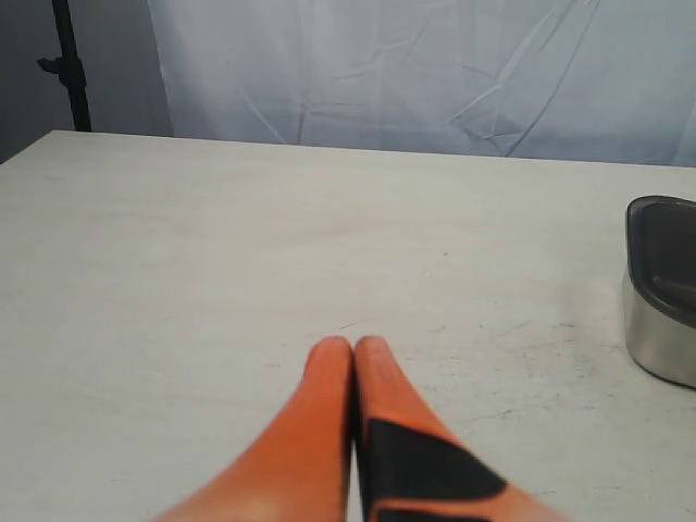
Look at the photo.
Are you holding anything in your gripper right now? No, my gripper fingers are together with nothing visible between them.
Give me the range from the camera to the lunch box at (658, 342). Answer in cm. Roughly 35.3cm from the viewpoint.
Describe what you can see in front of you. I see a mostly empty, light-coloured tabletop with a few scuffs and dark marks. A silver container with a dark top is partly in view on the right, and a black pole stands at the back left. My orange and black gripper fingers reach in from the bottom.
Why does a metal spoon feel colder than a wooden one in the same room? Metal conducts heat away from your skin faster than wood does, so it feels colder even at the same temperature.
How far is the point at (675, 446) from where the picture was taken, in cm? I'd estimate 33.0cm.
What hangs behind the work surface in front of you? A pale, wrinkled sheet hangs behind it.
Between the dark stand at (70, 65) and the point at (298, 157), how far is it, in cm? That's roughly 33.5cm.
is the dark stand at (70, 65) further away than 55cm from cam yes
